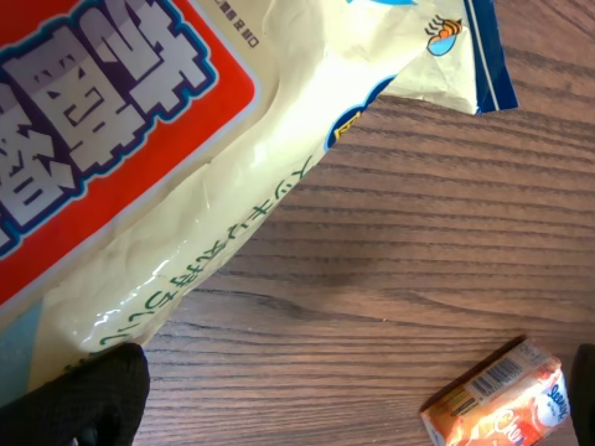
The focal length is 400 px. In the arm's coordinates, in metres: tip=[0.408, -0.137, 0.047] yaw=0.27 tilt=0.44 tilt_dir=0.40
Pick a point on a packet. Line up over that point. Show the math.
Packet: pixel (507, 406)
Where the gripper would land: (280, 262)
Gap right in the image ≈ 0.104 m
Gap up in the image ≈ -0.092 m
Image right, in the arm's axes = (cos(yaw), sin(yaw)) = (cos(0.27), sin(0.27)) = (0.964, 0.267)
Image up, in the arm's axes = (-sin(yaw), cos(yaw)) = (-0.267, 0.964)
Move = gap right · image right + gap up · image up = 0.104 · (0.964, 0.267) + (-0.092) · (-0.267, 0.964) = (0.125, -0.061) m
Goal = tip + move = (0.408, -0.137) + (0.125, -0.061) = (0.533, -0.198) m
Distance to move = √(0.125² + (-0.061)²) = 0.139 m
Lined up before the move (within 0.02 m)? 0.139 ≥ 0.02, so no
